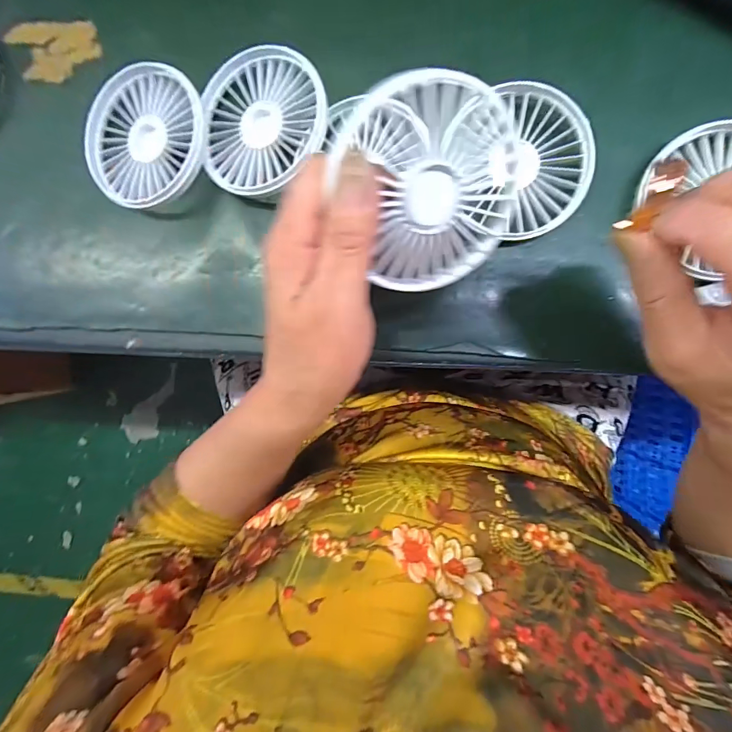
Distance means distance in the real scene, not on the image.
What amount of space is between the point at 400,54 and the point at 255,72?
0.095 meters

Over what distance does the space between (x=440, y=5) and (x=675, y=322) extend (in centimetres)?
25.1

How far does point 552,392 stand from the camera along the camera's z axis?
451 millimetres

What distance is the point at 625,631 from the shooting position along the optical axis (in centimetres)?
17.2

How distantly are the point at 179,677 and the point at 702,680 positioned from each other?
195 millimetres

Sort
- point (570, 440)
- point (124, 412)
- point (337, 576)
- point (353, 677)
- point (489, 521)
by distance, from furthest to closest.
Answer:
point (124, 412)
point (570, 440)
point (489, 521)
point (337, 576)
point (353, 677)

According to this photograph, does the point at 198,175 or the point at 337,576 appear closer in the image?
the point at 337,576

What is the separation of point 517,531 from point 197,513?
0.187 metres

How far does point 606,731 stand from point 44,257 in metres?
0.406

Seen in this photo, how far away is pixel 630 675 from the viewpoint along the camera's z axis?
6.24 inches

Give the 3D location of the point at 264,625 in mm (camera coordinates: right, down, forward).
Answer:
(-42, 107, 167)

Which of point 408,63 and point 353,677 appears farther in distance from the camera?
point 408,63

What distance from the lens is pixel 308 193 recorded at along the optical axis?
0.164 m

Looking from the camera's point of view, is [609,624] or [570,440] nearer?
[609,624]

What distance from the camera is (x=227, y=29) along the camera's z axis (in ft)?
0.905

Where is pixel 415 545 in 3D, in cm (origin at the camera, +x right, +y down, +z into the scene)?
(2.5, 9.0, 20.2)

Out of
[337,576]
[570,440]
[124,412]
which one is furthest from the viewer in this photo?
[124,412]

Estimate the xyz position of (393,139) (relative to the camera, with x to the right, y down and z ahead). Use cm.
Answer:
(1.1, -8.8, 15.7)

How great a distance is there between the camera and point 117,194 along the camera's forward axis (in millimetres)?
273

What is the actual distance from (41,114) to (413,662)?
409 mm

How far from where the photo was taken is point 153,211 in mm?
281

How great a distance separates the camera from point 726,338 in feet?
0.497

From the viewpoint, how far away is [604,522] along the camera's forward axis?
0.675 feet
